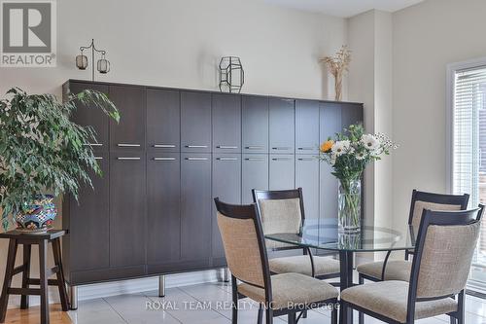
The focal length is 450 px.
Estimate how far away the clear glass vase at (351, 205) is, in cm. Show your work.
Edge pixels: (350, 181), (350, 232)
Physical size ≈ 35.4 cm
Size in pixels = 232 - 181 = 51 px
Distance = focal length × physical size / size in pixels = 450 × 35.4 / 51 = 312.4 cm
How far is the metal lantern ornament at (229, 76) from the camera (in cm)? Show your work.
Edge pixels: (231, 55), (231, 92)
Physical size ≈ 38.7 cm
Size in pixels = 92 - 55 = 37 px
Distance = focal length × physical size / size in pixels = 450 × 38.7 / 37 = 470.7 cm
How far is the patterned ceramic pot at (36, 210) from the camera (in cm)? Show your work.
Edge pixels: (17, 213), (57, 212)
Physical size ≈ 30.4 cm
Size in pixels = √((57 - 17)² + (213 - 212)²) = 40 px
Distance = focal length × physical size / size in pixels = 450 × 30.4 / 40 = 342.0 cm
